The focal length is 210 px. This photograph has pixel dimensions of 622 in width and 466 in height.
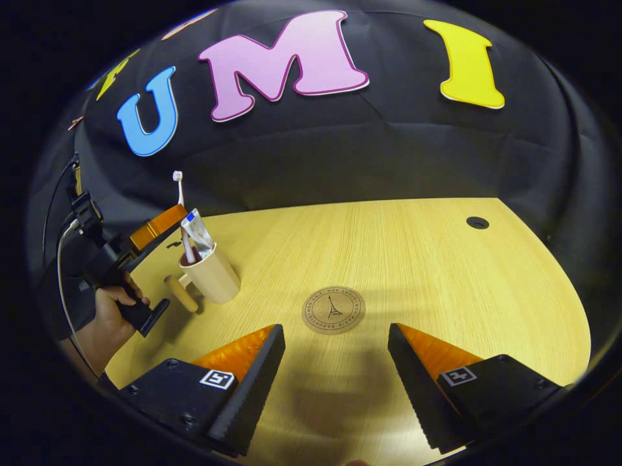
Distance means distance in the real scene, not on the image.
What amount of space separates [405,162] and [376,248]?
10.03 inches

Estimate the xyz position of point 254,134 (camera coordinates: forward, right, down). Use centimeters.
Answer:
(43.6, -14.1, -26.5)

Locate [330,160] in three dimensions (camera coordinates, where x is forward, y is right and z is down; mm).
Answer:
(471, 43, -197)

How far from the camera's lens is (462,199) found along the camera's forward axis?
0.45 metres

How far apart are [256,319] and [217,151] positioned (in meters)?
0.47

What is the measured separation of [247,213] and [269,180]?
187 millimetres

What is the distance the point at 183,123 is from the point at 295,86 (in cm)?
32.6

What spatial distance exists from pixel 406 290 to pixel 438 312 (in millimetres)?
64

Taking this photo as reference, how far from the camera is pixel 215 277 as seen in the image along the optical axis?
316 millimetres

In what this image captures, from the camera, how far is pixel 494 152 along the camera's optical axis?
329mm

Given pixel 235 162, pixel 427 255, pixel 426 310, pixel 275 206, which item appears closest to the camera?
pixel 426 310

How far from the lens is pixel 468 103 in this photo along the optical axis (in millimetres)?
274

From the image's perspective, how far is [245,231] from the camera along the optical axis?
1.850 ft

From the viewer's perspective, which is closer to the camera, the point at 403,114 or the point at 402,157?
the point at 403,114

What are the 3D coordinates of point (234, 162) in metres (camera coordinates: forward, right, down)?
(0.507, -0.209, -0.216)

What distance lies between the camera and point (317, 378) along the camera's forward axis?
18.8 centimetres

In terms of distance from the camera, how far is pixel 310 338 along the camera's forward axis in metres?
0.24

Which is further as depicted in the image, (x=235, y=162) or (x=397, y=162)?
(x=235, y=162)

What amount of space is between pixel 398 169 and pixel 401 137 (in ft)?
0.31

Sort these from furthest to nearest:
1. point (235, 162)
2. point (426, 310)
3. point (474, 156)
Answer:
1. point (235, 162)
2. point (474, 156)
3. point (426, 310)

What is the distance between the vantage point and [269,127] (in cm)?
41.7

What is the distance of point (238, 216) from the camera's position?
670 millimetres
